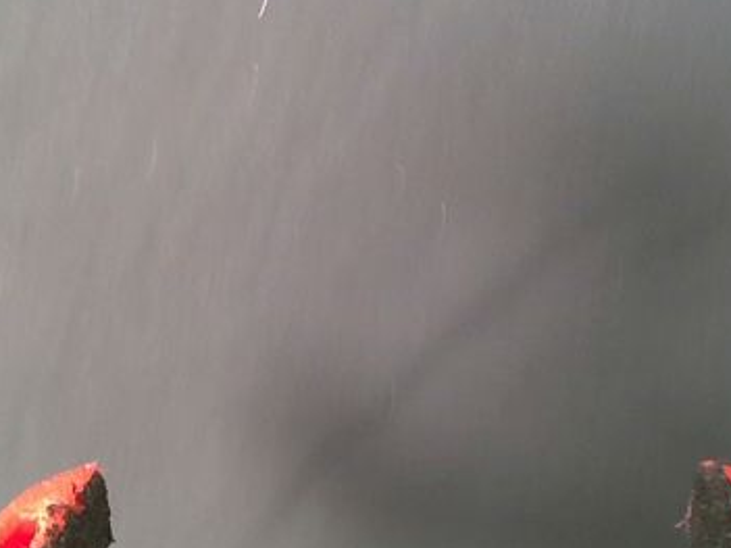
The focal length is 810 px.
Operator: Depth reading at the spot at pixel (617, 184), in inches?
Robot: 5.8
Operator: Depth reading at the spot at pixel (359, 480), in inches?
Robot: 6.5
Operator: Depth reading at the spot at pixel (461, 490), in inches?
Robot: 6.4
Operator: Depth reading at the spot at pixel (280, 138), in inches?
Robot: 5.9
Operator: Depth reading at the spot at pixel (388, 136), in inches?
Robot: 5.9
